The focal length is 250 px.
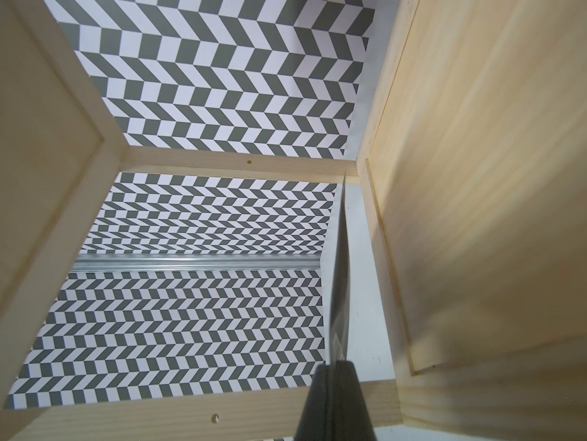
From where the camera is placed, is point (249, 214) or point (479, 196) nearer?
point (479, 196)

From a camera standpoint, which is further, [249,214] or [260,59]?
[249,214]

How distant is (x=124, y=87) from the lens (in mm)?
354

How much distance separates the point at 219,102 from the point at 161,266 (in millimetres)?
487

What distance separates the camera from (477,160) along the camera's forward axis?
0.260 ft

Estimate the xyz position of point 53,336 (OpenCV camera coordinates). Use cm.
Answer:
(-52.7, 24.0, 59.5)

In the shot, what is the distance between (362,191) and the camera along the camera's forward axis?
0.193 metres

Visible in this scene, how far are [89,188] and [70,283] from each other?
0.672 meters

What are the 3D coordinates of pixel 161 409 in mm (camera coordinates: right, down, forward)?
(-60, 81, 116)

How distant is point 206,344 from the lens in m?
0.588

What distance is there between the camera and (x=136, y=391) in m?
0.537

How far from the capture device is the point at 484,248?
0.076 m

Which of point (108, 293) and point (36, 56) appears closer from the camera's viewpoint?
point (36, 56)

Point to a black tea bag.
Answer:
(338,286)

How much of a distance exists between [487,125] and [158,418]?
0.170 m

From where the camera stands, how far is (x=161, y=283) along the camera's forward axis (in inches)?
26.29

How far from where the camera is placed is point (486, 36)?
0.253 ft

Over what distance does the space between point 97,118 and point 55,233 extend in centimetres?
7.4
